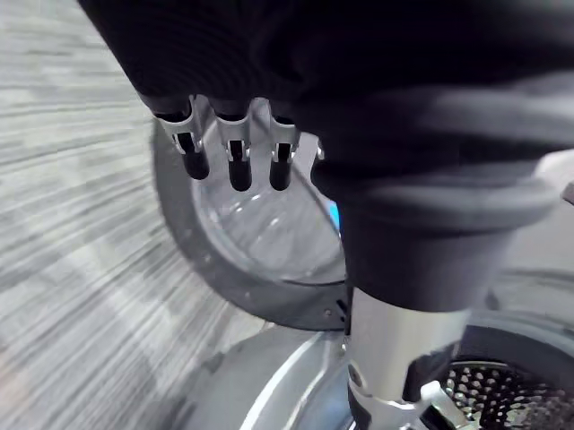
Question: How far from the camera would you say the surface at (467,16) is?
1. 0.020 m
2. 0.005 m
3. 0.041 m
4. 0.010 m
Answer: 3. 0.041 m

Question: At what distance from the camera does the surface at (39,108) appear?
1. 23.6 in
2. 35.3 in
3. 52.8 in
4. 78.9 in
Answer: 1. 23.6 in

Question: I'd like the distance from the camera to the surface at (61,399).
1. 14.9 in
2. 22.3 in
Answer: 1. 14.9 in

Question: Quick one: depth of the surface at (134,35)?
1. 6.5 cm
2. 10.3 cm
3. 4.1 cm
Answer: 1. 6.5 cm

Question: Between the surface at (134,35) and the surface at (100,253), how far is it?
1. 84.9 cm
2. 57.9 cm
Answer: 2. 57.9 cm

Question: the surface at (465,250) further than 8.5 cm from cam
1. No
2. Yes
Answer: 1. No

